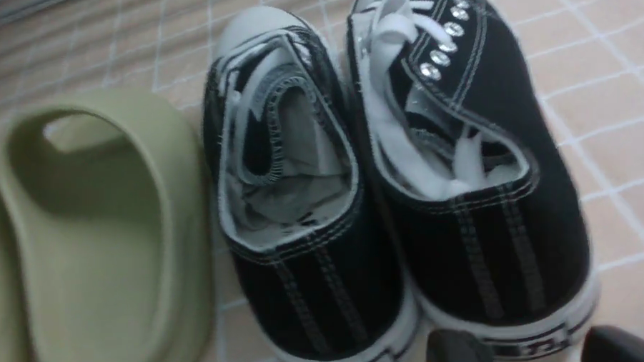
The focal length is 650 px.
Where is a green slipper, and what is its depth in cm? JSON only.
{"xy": [102, 183], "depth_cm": 41.3}
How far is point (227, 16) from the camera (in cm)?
53.9
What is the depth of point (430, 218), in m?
0.203
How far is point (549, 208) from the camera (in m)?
0.196
